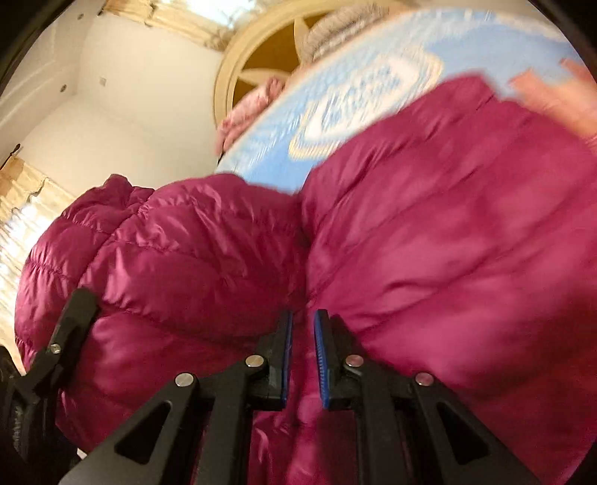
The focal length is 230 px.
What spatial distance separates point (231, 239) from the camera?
0.134 m

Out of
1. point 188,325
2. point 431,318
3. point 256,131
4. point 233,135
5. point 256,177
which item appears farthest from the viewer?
point 233,135

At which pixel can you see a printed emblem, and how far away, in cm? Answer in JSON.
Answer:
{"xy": [358, 97], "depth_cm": 33.4}

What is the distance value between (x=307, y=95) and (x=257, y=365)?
75.0 cm

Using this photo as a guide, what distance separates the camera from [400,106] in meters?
0.240

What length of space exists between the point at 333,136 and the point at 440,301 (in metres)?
0.319

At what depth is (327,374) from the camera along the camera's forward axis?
0.231 feet

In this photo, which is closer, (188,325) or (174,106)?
(188,325)

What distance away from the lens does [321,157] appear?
320 mm

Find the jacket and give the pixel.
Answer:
[448, 243]

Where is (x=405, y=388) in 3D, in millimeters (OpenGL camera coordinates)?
(35, -44, -62)

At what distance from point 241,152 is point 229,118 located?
20.04 inches

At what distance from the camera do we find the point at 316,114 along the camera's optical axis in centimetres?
43.1

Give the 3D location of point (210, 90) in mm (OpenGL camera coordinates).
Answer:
(-736, 1352, -1395)

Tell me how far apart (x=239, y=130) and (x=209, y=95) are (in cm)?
75.5

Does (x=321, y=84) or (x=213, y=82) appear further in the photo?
(x=213, y=82)

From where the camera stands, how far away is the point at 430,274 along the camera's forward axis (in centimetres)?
9.5

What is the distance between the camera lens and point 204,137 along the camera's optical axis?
5.830 feet

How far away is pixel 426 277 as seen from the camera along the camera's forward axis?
0.316ft
